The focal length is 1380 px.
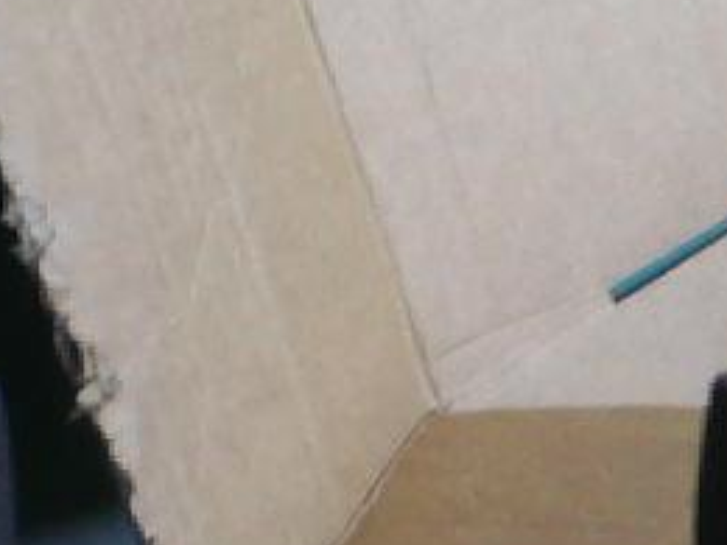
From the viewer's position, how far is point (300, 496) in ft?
0.754

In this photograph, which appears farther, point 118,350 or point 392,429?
point 392,429

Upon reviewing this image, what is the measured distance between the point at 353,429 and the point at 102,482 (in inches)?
1.75

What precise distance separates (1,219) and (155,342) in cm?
4.4

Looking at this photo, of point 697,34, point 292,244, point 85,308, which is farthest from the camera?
point 697,34

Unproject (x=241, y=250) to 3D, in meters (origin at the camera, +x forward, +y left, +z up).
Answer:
(0.229, 0.020, 0.004)

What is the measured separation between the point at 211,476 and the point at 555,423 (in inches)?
2.97

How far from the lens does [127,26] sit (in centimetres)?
21.5

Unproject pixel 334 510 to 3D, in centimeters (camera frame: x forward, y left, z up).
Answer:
(23.7, 0.5, -3.9)

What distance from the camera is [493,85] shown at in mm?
299

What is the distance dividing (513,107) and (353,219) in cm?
5.5

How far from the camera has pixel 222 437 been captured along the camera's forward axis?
0.703 ft

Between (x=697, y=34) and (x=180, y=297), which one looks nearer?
(x=180, y=297)

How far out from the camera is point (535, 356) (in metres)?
0.303

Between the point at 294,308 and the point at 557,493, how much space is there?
0.175 ft

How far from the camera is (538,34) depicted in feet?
1.009

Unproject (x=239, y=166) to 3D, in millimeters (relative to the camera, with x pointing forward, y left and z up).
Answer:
(234, 21, 18)

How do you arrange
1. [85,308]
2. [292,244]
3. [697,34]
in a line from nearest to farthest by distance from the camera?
[85,308] → [292,244] → [697,34]

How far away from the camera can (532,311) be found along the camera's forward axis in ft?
0.996

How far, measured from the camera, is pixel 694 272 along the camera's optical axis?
337 mm

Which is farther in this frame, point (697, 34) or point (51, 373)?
point (697, 34)

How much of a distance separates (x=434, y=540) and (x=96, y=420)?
0.064m

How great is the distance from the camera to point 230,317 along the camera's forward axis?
223 millimetres
